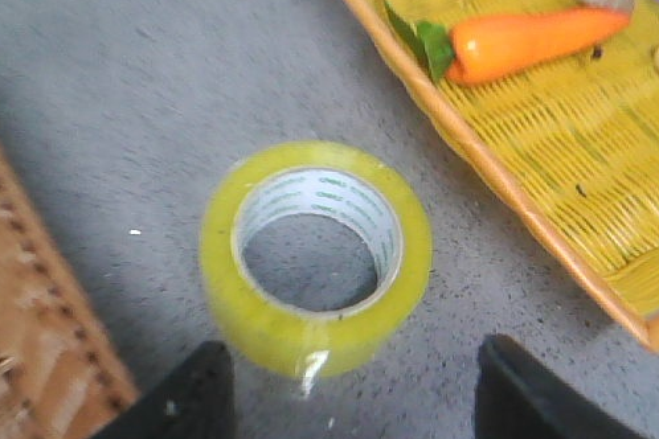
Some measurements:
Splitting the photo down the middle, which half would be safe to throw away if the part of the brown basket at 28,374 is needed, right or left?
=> right
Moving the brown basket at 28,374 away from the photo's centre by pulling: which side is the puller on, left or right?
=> left
